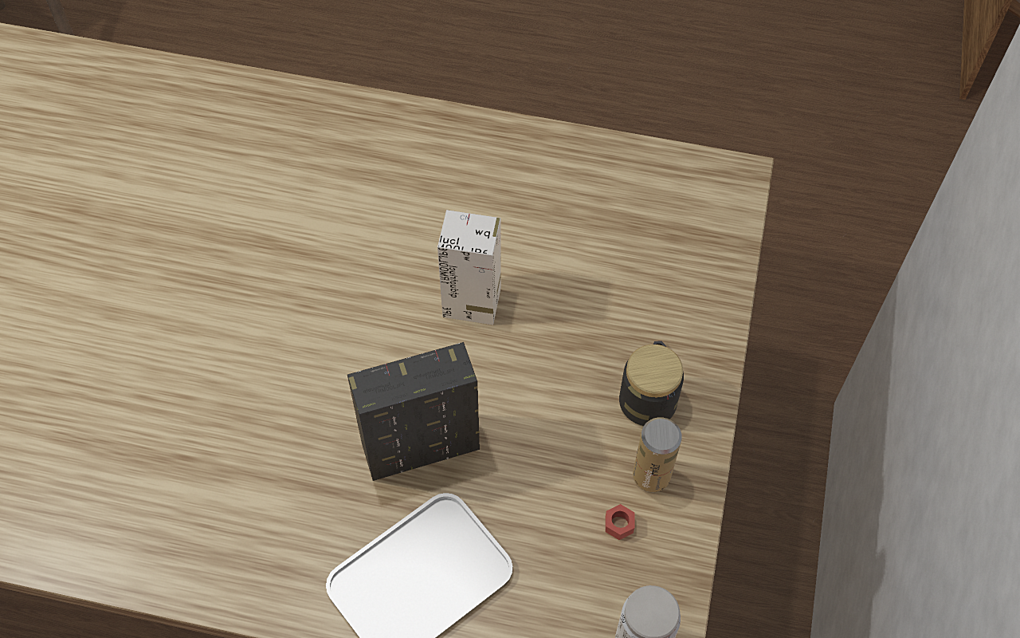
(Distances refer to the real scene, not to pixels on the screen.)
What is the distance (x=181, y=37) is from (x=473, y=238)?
1762 millimetres

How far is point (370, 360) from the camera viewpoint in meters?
1.91

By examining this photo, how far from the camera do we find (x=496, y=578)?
5.708 feet

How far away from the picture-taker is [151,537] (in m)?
1.77

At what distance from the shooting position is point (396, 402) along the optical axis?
5.391 ft

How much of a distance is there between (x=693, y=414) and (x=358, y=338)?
19.79 inches

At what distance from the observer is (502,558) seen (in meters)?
1.75

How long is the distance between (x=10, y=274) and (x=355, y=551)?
2.306 ft

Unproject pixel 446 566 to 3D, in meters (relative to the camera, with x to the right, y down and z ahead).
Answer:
(-0.085, 0.331, 1.748)

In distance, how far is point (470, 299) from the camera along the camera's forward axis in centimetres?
188.9

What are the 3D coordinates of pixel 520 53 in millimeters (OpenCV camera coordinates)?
(27, -658, 3242)

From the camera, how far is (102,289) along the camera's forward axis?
1968mm

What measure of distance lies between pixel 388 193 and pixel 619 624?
79.7 cm

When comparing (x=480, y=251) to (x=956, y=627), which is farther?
(x=480, y=251)

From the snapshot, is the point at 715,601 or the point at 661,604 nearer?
the point at 661,604

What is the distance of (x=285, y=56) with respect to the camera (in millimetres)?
3232

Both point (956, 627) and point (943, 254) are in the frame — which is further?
point (943, 254)
